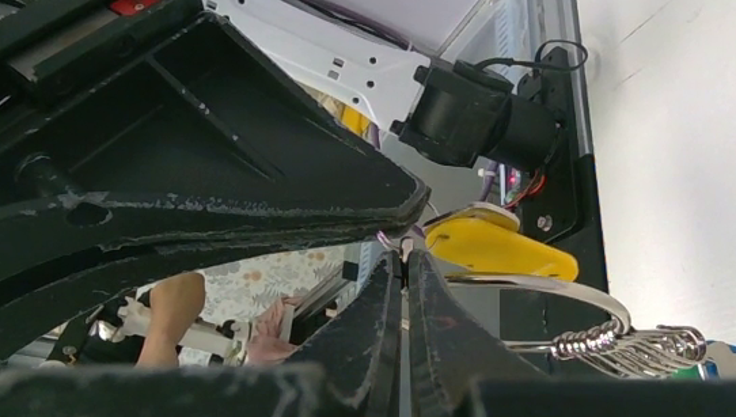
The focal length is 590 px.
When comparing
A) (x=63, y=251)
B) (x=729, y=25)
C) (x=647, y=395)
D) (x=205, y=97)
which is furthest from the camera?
(x=729, y=25)

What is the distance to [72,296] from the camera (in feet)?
0.515

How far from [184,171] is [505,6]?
0.631m

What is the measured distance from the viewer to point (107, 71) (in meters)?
0.154

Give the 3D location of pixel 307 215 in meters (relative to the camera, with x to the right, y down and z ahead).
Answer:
(-0.015, 0.002, 0.152)

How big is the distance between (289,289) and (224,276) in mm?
284

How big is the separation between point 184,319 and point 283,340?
0.181 metres

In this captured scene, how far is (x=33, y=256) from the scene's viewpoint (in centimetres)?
14.1

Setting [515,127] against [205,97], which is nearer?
[205,97]

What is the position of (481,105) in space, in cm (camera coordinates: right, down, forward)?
(9.5, -8.6, 48.1)

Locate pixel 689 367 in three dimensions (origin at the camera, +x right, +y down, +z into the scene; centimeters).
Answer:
(12.2, 6.0, 21.4)

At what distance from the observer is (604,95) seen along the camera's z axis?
0.477 metres

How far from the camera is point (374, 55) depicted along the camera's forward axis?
475 millimetres

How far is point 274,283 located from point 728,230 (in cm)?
238.6

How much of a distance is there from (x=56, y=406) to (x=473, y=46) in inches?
30.44

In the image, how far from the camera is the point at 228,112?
0.165m

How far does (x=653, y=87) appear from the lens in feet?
1.400

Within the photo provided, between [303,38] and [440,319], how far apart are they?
407 millimetres

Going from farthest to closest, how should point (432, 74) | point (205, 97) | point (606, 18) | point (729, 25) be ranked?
point (606, 18) → point (432, 74) → point (729, 25) → point (205, 97)

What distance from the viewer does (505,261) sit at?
0.164m

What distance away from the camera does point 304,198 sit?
0.153m

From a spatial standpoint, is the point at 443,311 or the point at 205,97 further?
the point at 205,97

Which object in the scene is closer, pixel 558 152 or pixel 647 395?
pixel 647 395
